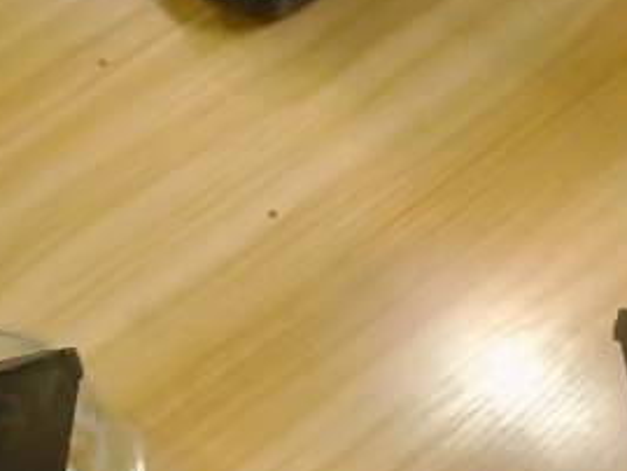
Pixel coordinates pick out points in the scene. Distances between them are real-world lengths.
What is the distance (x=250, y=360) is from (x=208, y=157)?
0.09m

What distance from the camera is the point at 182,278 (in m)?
0.30

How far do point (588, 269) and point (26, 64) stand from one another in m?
0.27

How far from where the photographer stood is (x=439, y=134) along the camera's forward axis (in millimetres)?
338

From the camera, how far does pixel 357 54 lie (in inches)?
13.70

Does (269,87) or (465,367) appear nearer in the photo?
(465,367)

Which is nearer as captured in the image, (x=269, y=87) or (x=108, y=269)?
(x=108, y=269)

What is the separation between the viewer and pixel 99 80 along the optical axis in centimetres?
33.0

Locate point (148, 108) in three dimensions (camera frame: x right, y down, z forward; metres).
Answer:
(-0.072, -0.054, 0.328)

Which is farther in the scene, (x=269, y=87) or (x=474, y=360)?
(x=269, y=87)

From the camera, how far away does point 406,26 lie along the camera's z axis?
356 millimetres

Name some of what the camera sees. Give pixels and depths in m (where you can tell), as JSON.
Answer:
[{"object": "clear glass cup", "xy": [110, 465]}, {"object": "worktop", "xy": [506, 194], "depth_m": 0.330}]

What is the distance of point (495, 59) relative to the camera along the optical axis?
1.163ft

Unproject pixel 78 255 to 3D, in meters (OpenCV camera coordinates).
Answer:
(-0.099, 0.009, 0.301)

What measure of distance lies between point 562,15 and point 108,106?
22.0 cm

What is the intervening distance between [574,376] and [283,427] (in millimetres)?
133

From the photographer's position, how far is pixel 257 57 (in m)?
0.34

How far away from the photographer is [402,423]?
287mm
